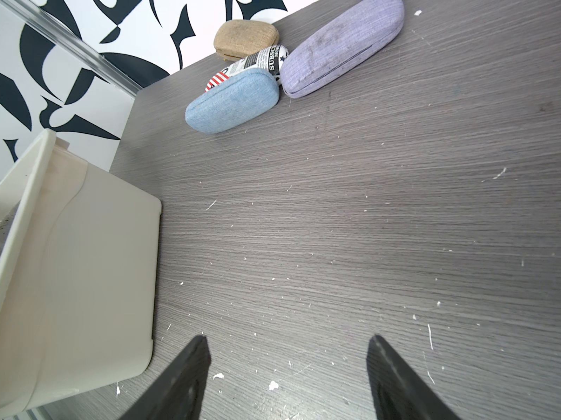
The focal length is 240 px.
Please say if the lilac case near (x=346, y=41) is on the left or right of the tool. Right, I think.
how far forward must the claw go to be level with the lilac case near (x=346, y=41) Estimated 269 millimetres.
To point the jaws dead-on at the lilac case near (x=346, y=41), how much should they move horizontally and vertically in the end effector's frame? Move the gripper 63 millimetres to the right and 132 millimetres up.
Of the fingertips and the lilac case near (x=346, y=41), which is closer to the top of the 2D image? The lilac case near (x=346, y=41) is closer to the top edge than the fingertips.
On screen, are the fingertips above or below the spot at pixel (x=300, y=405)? In the 2D image, the fingertips are above the spot at pixel (x=300, y=405).
